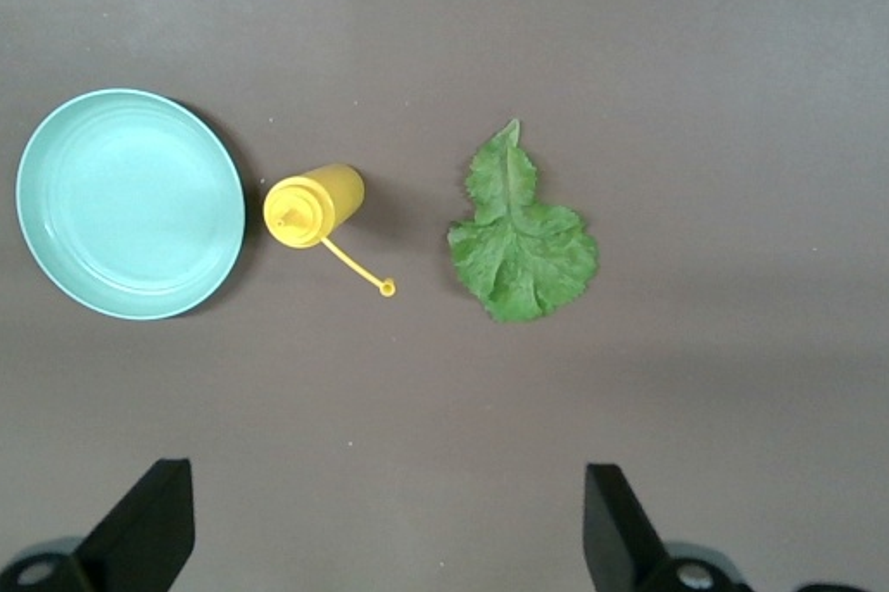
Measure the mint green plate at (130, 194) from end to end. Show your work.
True span ~ 19.7 cm
Edges: (130, 90), (130, 318)
Span in the image = 318 - 90 = 228 px
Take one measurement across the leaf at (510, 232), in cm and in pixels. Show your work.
True span ~ 14.0 cm
Edges: (471, 172), (558, 306)
Span in the image = sqrt((558 - 471)**2 + (306 - 172)**2) = 160 px
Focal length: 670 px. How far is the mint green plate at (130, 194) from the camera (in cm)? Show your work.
Distance from the camera = focal length * true span / span in the image = 670 * 19.7 / 228 = 57.9 cm
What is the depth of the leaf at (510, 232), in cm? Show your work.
Distance from the camera = focal length * true span / span in the image = 670 * 14.0 / 160 = 58.6 cm
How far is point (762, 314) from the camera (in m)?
0.583
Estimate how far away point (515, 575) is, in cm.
64.4
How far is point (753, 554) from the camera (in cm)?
62.7
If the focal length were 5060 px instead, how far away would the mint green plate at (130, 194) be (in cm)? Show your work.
Distance from the camera = focal length * true span / span in the image = 5060 * 19.7 / 228 = 437.2 cm
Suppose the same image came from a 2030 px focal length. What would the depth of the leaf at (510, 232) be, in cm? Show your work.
Distance from the camera = focal length * true span / span in the image = 2030 * 14.0 / 160 = 177.6 cm
